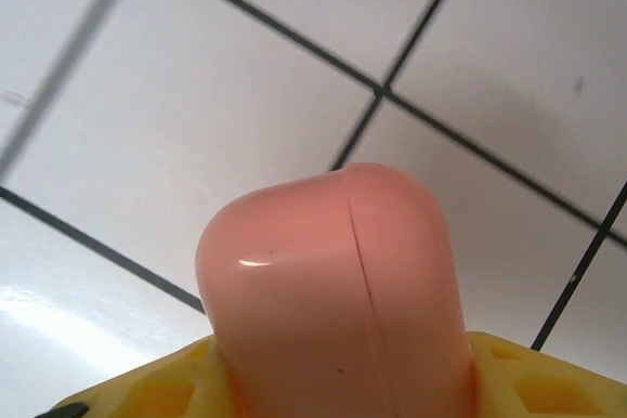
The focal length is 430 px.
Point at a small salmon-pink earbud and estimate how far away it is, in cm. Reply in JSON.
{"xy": [326, 272], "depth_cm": 6.4}
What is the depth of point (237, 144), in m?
0.15
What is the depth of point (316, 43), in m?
0.15
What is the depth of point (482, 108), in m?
0.16
